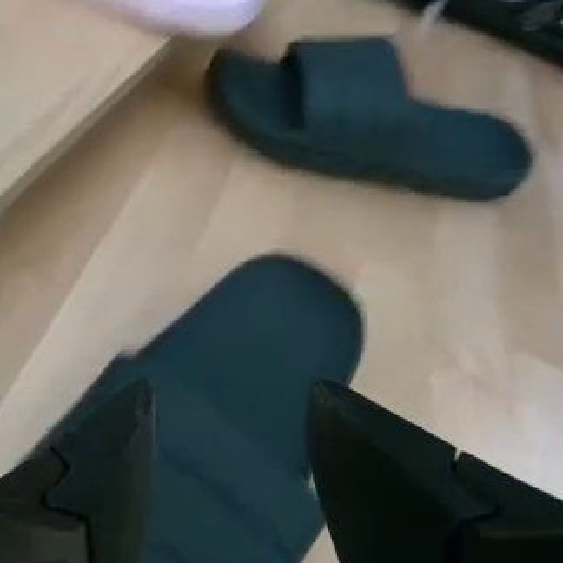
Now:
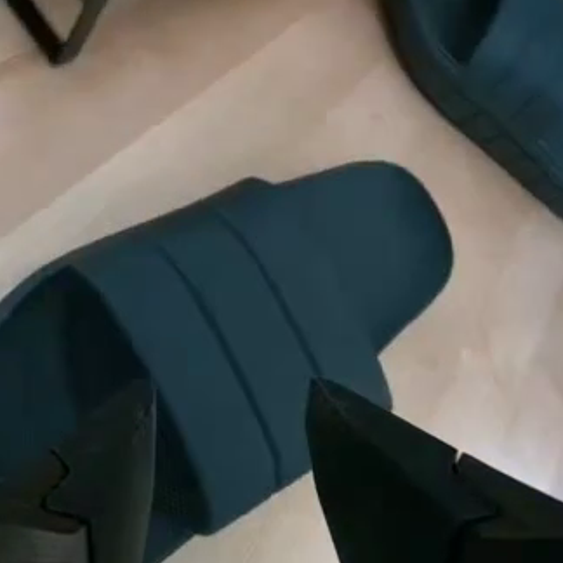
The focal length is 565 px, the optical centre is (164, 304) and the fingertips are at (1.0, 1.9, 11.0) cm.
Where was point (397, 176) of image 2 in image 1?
[276, 265]
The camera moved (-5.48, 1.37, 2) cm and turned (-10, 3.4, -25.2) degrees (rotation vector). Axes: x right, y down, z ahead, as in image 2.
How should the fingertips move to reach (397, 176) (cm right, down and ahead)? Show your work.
Match in image 1: (276, 265)
Lens distortion: small
With the camera's turn undone = (276, 265) rotated by (10, -3.4, 25.2) degrees = (272, 213)
Disparity in x = 272 - 397 = -125 px
Pixels from centre = 272 - 164 = 108 px
Depth = (focal length * move right - pixels from centre * move ahead) / disparity = (565 * (-5.48) - 108 * 2) / (-125) = (-3096.2 - 216) / (-125) = -3312.2 / (-125) = 26.5 cm
Right of the camera = (x - centre x) * depth / focal length = (397 - 164) * 26.5 / 565 = 10.9 cm
Down from the camera = (y - centre y) * depth / focal length = (176 - 304) * 26.5 / 565 = -6.0 cm
Offset = (right, down, depth) - fingertips = (10.9, -6.0, 26.5) - (1.0, 1.9, 11.0) = (9.9, -7.9, 15.5) cm
Between the fingers? no
